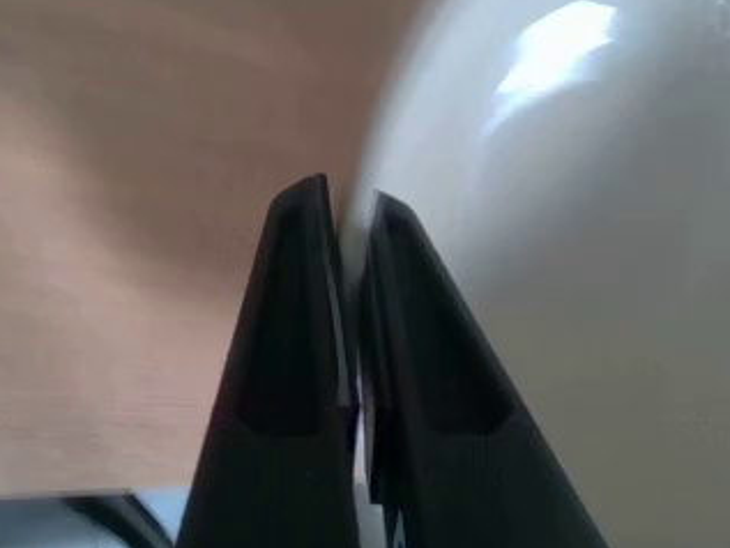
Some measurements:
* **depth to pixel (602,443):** 16.3cm
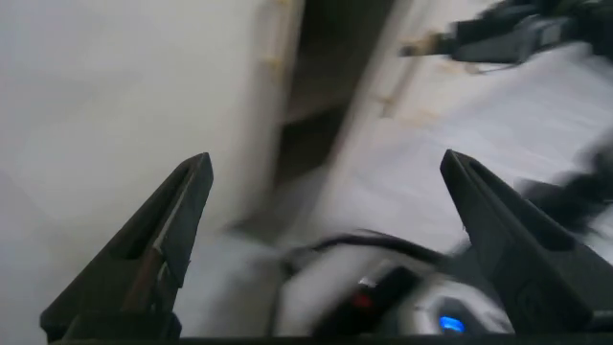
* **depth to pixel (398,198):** 109.0cm
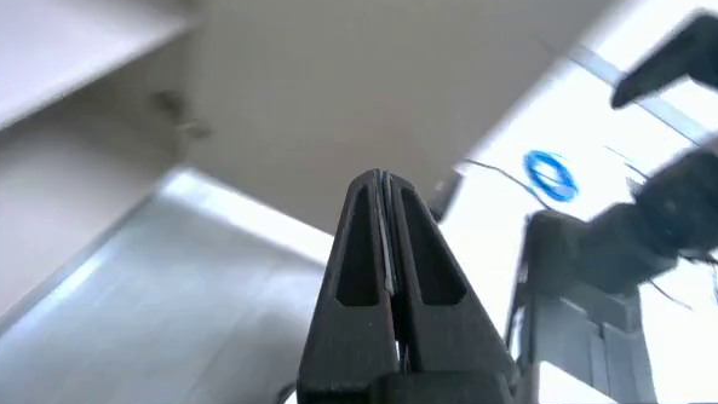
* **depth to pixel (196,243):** 73.1cm
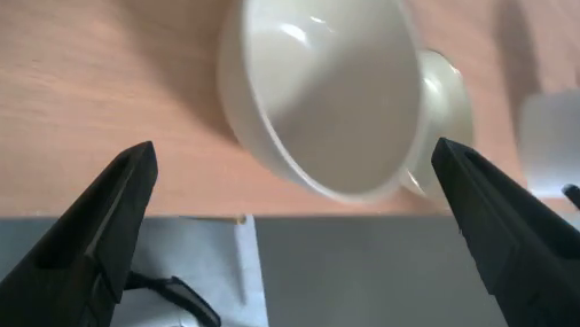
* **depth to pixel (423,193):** 33.7cm
